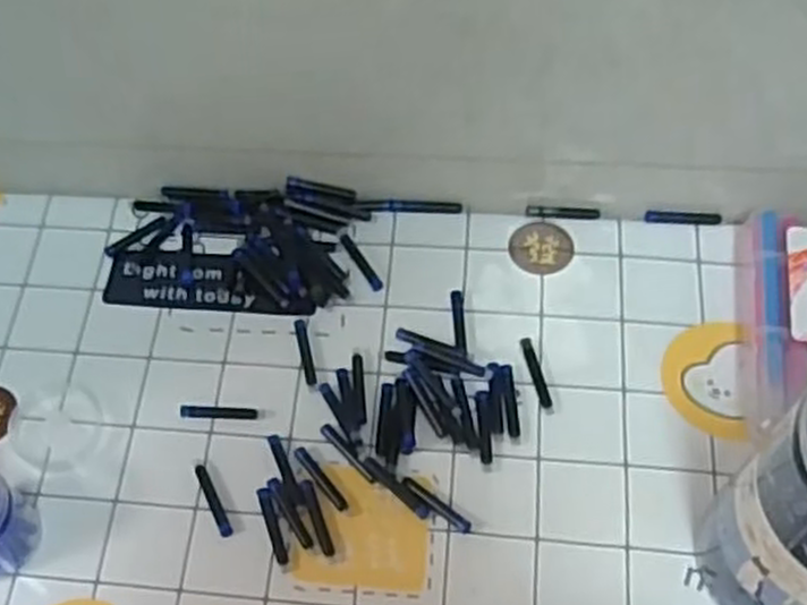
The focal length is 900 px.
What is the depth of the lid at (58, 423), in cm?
54.2
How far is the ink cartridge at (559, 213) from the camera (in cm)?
58.7
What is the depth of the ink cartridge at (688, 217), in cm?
57.6
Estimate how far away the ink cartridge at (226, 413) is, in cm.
53.5
